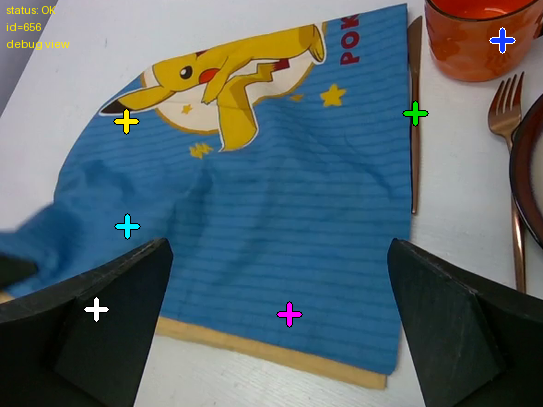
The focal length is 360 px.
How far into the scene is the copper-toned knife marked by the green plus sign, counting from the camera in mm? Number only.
337
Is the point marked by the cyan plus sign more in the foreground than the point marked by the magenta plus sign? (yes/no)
No
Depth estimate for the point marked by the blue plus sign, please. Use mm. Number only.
271
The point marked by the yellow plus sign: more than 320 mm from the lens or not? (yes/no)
Yes
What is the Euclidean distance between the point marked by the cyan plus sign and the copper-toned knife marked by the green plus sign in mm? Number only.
337
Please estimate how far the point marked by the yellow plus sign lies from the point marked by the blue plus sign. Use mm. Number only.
435
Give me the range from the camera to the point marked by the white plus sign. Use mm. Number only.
92
